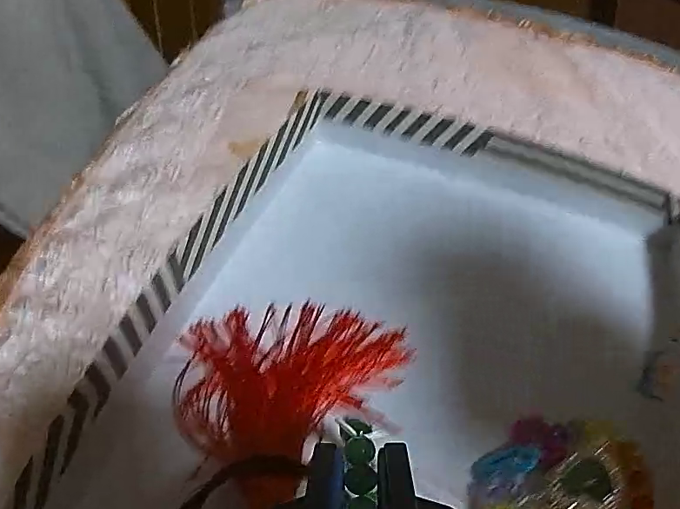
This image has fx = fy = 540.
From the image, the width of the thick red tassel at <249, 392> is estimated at 88 mm.
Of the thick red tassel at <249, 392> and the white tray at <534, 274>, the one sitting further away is the white tray.
